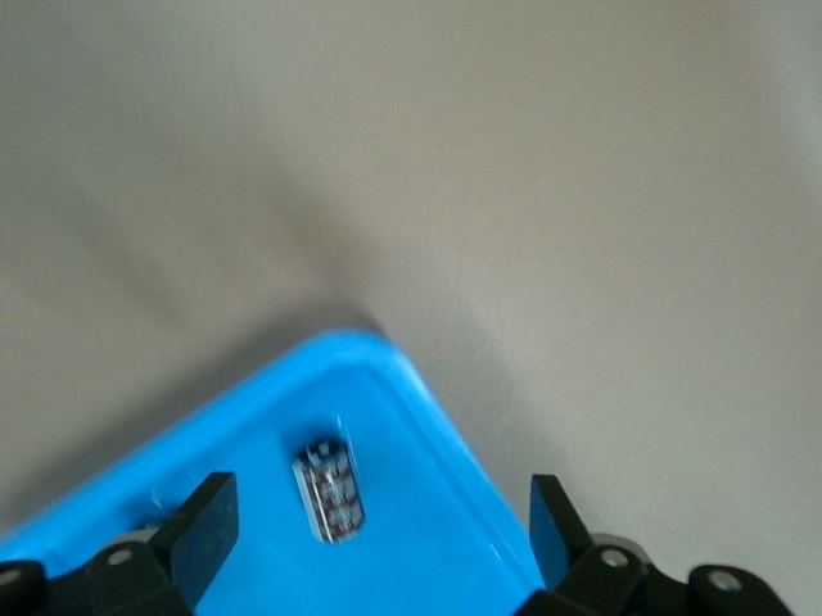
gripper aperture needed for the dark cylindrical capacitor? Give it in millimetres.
27 mm
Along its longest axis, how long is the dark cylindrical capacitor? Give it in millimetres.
51 mm
